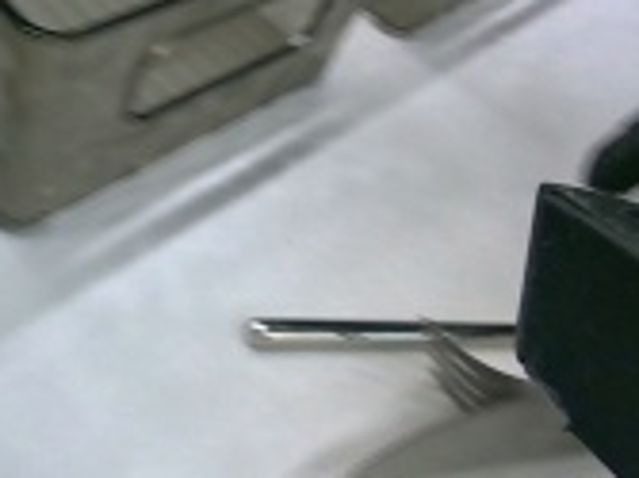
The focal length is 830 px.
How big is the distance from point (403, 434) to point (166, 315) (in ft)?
0.238

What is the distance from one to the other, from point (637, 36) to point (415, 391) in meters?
0.257

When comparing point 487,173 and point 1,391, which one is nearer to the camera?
point 1,391

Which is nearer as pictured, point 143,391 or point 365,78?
point 143,391

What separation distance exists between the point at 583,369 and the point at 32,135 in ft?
0.483

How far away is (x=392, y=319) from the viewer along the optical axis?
0.869 feet

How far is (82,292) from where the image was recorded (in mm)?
227

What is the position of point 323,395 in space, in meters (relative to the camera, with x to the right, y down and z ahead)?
(0.000, 0.043, 0.239)

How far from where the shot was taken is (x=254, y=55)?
0.922 feet

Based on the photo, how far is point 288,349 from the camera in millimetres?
244

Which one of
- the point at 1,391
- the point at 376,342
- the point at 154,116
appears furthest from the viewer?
the point at 376,342

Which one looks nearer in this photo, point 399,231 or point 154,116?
point 154,116

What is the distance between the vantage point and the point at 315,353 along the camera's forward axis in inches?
9.69

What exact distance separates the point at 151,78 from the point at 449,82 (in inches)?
5.83

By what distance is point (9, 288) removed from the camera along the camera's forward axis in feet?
0.718

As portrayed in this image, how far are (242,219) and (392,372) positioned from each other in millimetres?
64

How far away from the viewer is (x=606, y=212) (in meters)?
0.095

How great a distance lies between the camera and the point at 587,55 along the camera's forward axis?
0.401m

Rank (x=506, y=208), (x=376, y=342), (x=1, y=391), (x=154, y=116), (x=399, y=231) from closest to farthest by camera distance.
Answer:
(x=1, y=391) → (x=154, y=116) → (x=376, y=342) → (x=399, y=231) → (x=506, y=208)

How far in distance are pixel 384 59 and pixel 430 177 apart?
0.062 m

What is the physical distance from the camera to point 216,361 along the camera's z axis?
232 millimetres

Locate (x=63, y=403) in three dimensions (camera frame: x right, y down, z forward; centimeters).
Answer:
(-6.5, 4.2, 20.6)

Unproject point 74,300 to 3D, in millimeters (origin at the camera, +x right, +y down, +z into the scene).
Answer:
(-68, 17, 225)
